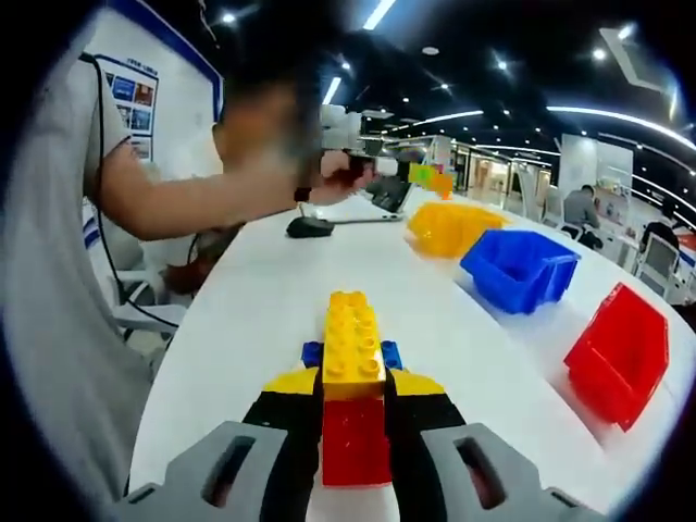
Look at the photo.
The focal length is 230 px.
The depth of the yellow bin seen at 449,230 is 14.6 inches.
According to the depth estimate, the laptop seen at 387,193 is 26.4 inches from the camera.
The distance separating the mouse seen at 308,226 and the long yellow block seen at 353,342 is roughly 14.5 inches.
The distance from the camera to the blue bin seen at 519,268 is 12.5 inches.
